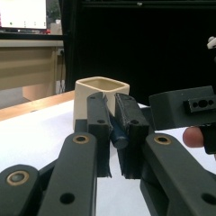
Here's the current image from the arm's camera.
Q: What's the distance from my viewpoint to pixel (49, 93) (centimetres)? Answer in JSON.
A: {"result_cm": 196.3}
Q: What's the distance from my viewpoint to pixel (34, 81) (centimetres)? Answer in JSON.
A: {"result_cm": 177.1}
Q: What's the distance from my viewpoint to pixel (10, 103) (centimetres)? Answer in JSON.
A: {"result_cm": 211.5}
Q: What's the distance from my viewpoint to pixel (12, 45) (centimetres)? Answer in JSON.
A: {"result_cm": 146.5}
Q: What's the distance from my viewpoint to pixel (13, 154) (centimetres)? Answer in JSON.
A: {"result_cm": 30.6}
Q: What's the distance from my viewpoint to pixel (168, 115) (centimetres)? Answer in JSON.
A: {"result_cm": 13.2}
